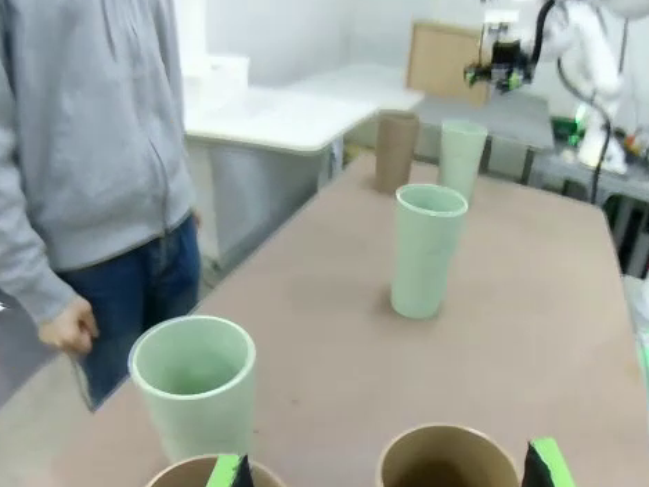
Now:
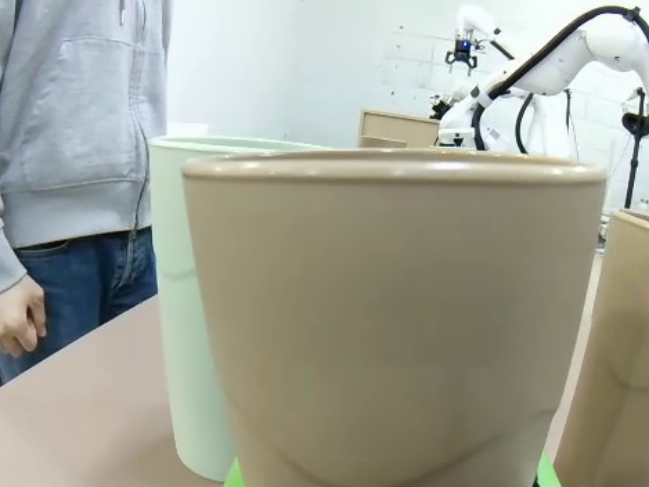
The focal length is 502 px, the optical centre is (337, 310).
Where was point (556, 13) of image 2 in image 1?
out of view
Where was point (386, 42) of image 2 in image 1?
out of view
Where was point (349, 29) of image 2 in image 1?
out of view
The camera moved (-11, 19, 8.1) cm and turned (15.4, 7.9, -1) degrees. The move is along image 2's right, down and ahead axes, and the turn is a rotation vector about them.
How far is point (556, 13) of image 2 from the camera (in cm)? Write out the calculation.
In image 1: out of view, so can't triangulate
Depth by eye ≈ 292.0 cm
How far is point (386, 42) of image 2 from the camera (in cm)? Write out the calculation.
In image 1: out of view, so can't triangulate
Depth by eye ≈ 328.9 cm
